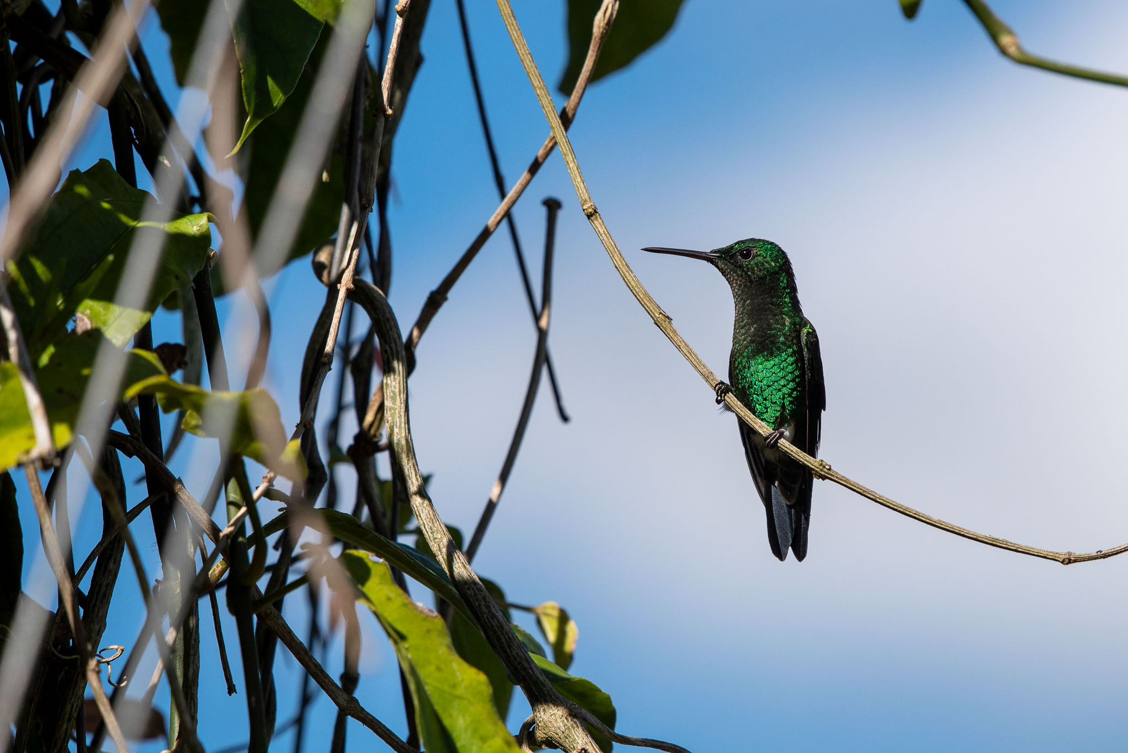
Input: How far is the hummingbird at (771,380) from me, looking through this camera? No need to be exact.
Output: Depth: 0.44 meters.
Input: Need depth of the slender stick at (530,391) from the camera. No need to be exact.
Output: 0.31 meters.
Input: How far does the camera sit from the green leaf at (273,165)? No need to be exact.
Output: Around 0.32 meters.
